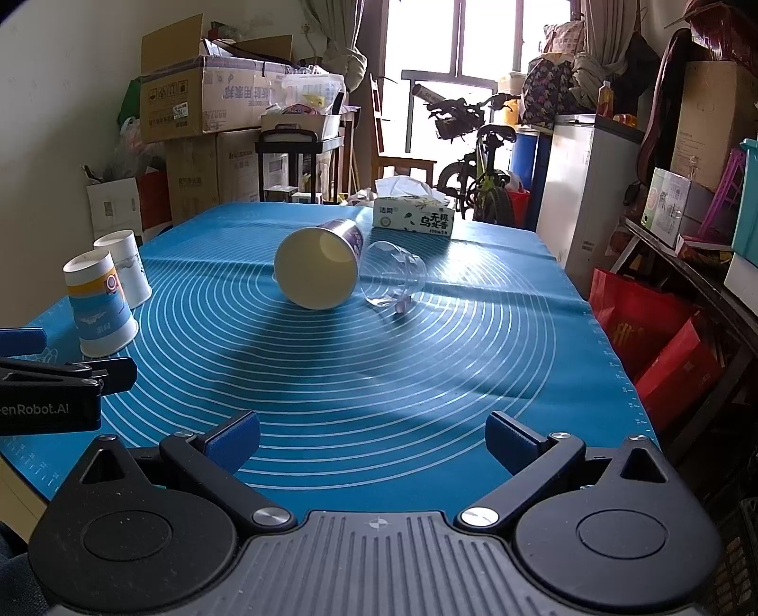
Input: Does sliding the bicycle across to the paper cup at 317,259 bring it closer to the camera or take it farther from the camera? Return JSON.
Output: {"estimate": "closer"}
Input: Which way along the image's horizontal axis does the paper cup need to go to meet the bicycle? Reply with left or right. Return JSON.
Output: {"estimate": "right"}
Input: What displacement of the bicycle at 469,121, in camera-frame left/right, up/down and forward/back, would make it coincide with the tissue box at 419,214? In centimeters, please. Use signs: + is right and up and forward. Return JSON.
Output: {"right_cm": -33.4, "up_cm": -75.3, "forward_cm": -79.9}
Input: Which is it in the photo: is the paper cup up or down from the bicycle? Return JSON.
Output: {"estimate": "down"}
